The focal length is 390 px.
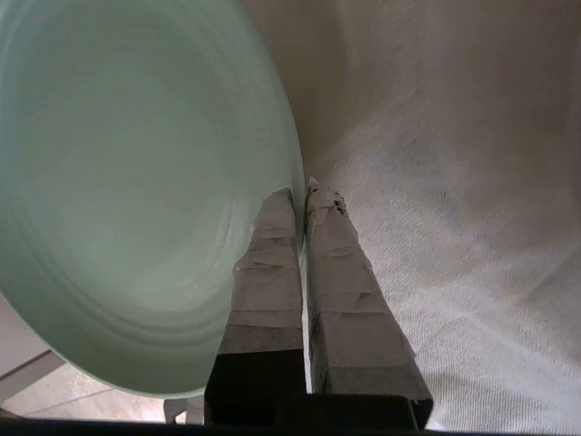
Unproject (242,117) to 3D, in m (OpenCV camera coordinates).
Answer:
(-0.018, -0.037, 0.143)

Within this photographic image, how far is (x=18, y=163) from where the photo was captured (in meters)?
0.198

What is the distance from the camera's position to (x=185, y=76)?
0.149 m

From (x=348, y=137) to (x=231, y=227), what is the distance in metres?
0.079

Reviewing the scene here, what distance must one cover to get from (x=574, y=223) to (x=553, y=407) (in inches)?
2.12

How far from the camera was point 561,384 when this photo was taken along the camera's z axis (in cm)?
10.4

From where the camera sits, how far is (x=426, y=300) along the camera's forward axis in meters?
0.115

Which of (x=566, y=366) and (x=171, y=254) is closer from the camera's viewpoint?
(x=566, y=366)

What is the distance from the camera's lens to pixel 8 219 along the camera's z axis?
205mm

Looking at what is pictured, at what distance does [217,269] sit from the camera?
0.183m

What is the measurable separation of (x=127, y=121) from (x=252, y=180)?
0.068m

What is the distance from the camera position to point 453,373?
0.394 feet

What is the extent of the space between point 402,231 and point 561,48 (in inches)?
2.12

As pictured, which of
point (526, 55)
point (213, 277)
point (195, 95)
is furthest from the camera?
point (213, 277)

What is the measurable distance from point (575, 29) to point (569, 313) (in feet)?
0.209

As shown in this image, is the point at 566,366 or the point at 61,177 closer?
the point at 566,366

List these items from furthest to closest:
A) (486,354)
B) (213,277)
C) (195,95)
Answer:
(213,277), (195,95), (486,354)

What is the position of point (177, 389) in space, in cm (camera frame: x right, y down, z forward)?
(-5.3, 8.0, 17.8)

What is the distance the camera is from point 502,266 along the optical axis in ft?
0.330

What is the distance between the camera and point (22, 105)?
185 millimetres

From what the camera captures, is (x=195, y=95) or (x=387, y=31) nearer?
(x=387, y=31)

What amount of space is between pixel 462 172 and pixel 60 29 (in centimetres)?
16.9

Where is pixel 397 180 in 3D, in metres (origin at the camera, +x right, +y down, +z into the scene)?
(0.029, -0.010, 0.107)
